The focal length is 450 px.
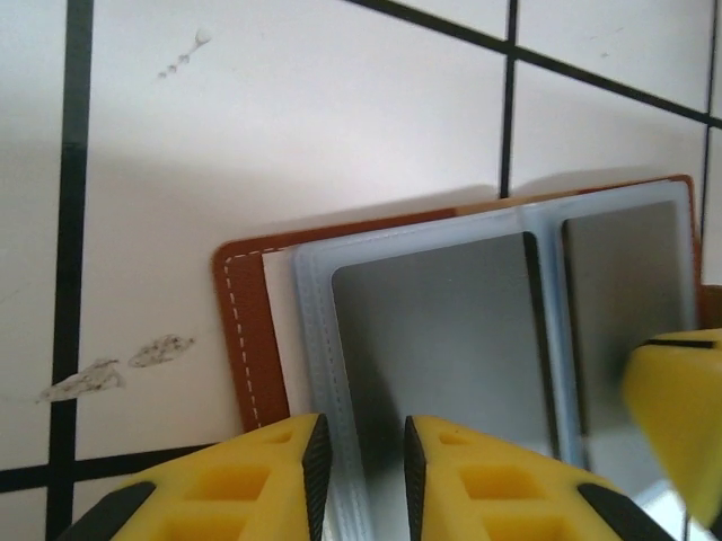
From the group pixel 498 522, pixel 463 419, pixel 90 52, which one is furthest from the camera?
pixel 463 419

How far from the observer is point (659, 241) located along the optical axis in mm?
135

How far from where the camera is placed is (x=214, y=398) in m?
0.089

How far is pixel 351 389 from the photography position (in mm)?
95

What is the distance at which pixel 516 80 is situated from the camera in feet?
0.400

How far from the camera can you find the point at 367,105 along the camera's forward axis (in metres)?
0.102

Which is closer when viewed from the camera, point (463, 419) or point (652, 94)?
point (463, 419)

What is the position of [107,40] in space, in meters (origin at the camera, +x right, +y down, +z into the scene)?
(-0.045, -0.042, 0.079)

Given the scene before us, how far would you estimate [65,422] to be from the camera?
0.256 feet

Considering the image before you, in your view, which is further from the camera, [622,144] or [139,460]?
[622,144]

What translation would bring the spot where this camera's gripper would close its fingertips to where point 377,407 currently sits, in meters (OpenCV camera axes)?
(0.003, -0.005, 0.004)

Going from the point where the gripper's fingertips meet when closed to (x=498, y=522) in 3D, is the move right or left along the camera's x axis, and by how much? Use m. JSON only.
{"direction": "right", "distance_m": 0.017}

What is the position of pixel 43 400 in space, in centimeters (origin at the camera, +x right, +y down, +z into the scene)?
(-5.5, 2.2, 7.6)

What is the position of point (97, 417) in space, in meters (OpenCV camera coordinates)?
(-0.047, 0.026, 0.080)

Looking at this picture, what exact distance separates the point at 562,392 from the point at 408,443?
0.180 feet

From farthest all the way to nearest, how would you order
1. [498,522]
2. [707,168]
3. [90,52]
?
[707,168]
[90,52]
[498,522]

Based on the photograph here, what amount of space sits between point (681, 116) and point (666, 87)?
13 mm

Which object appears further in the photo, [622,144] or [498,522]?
[622,144]

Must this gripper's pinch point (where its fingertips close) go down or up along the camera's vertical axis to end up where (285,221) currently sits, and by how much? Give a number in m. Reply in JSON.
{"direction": "up", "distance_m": 0.045}

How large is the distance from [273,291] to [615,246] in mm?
98

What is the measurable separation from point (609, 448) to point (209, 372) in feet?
0.377

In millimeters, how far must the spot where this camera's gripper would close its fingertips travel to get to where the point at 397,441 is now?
10

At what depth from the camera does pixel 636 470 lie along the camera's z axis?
0.135m

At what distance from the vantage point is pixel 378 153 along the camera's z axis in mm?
104

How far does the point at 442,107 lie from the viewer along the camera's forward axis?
0.366 feet

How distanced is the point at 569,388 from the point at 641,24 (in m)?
0.122

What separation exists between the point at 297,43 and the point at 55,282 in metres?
0.066
